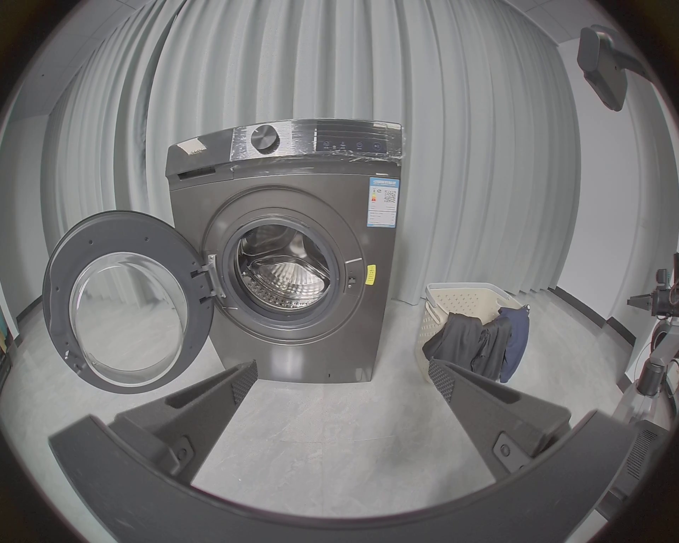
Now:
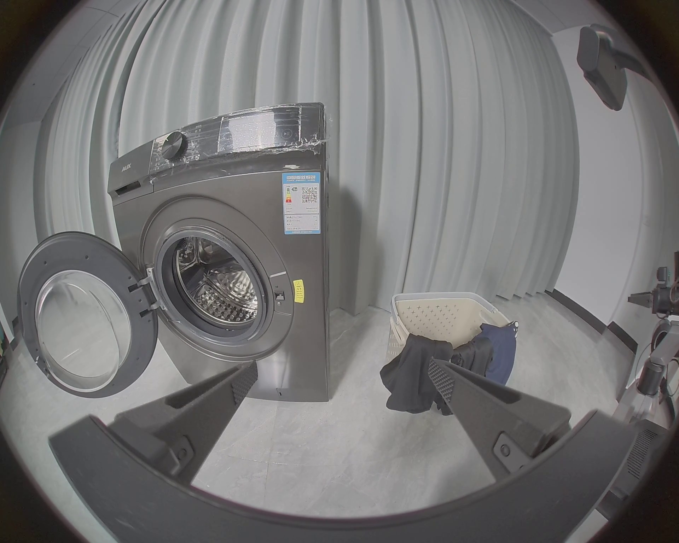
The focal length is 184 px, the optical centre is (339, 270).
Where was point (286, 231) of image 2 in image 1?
[369, 224]
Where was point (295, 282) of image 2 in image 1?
[369, 267]
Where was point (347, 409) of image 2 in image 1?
[387, 388]
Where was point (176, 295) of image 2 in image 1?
[235, 283]
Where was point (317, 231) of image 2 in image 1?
[393, 226]
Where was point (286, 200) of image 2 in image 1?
[372, 199]
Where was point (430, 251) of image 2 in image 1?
[449, 249]
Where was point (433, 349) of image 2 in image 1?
[470, 324]
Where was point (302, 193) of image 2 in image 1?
[385, 195]
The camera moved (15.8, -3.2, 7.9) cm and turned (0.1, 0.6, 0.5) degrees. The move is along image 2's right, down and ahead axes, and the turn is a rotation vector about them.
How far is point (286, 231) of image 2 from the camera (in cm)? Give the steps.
Match in image 1: (369, 224)
Lens distortion: small
Corrected for the turn = (369, 224) rotated by (-0.1, -0.6, -0.5) degrees = (367, 224)
Parallax in x = 367 − 286 = 81 px
Pixels from centre = 367 − 339 = 28 px
Depth = (focal length × move right − pixels from centre × move ahead) ÷ parallax = (184 × 15.8 − 28 × 7.9) ÷ 81 = (2907.2 − 221.2) ÷ 81 = 2686 ÷ 81 = 33.2 cm
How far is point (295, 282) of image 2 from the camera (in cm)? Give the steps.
Match in image 1: (369, 267)
Lens distortion: small
Corrected for the turn = (369, 267) rotated by (-0.1, -0.6, -0.5) degrees = (367, 267)
Parallax in x = 367 − 295 = 72 px
Pixels from centre = 367 − 339 = 28 px
Depth = (focal length × move right − pixels from centre × move ahead) ÷ parallax = (184 × 15.8 − 28 × 7.9) ÷ 72 = (2907.2 − 221.2) ÷ 72 = 2686 ÷ 72 = 37.3 cm
